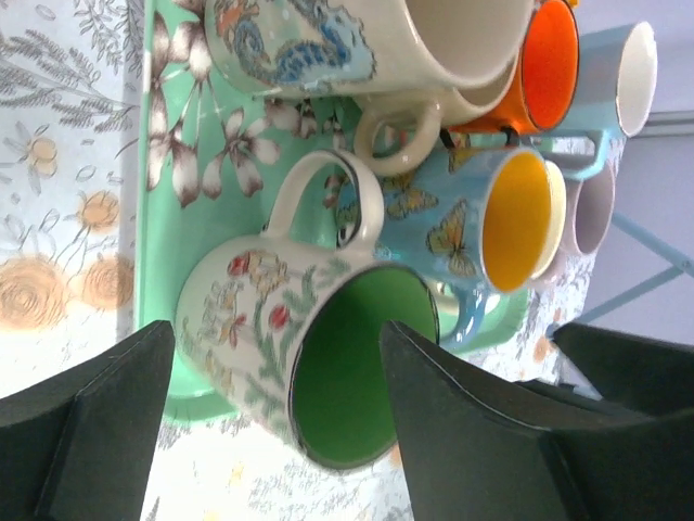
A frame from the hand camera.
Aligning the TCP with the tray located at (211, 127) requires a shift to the left.
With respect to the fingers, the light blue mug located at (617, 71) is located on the right.
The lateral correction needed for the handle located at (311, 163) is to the right.
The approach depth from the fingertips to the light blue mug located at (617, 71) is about 237 mm.
